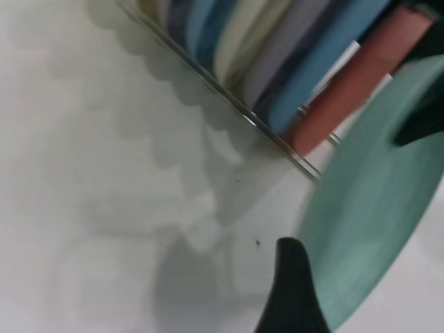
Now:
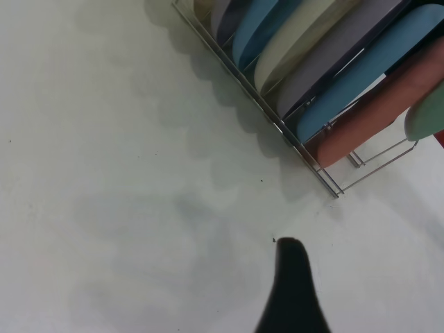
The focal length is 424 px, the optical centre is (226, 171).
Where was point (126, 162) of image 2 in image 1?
[80, 185]
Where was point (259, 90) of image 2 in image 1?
[222, 83]
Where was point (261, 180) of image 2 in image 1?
[237, 180]
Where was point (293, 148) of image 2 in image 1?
[269, 140]
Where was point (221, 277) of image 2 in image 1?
[201, 295]
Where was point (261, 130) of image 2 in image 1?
[231, 125]
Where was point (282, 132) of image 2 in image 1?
[255, 124]
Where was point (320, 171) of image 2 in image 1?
[300, 160]
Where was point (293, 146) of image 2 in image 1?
[268, 138]
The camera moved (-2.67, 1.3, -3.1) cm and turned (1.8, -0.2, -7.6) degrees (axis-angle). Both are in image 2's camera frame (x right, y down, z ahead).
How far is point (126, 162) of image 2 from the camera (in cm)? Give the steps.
In image 1: (80, 185)
Lens distortion: small
Corrected for the turn = (80, 185) rotated by (-1.8, 0.2, 7.6) degrees = (80, 179)
Parallax in x = 80 − 126 = -46 px
Pixels from centre = 80 − 226 = -146 px
Depth = (focal length × move right − pixels from centre × move ahead) ÷ parallax = (424 × (-2.67) − (-146) × (-3.1)) ÷ (-46) = (-1132.08 − 452.6) ÷ (-46) = -1584.68 ÷ (-46) = 34.4 cm
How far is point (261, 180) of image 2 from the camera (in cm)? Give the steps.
In image 1: (237, 180)
Lens distortion: small
Corrected for the turn = (237, 180) rotated by (-1.8, 0.2, 7.6) degrees = (236, 195)
Parallax in x = 236 − 261 = -25 px
Pixels from centre = 236 − 226 = 10 px
Depth = (focal length × move right − pixels from centre × move ahead) ÷ parallax = (424 × (-2.67) − 10 × (-3.1)) ÷ (-25) = (-1132.08 − (-31)) ÷ (-25) = -1101.08 ÷ (-25) = 44.0 cm
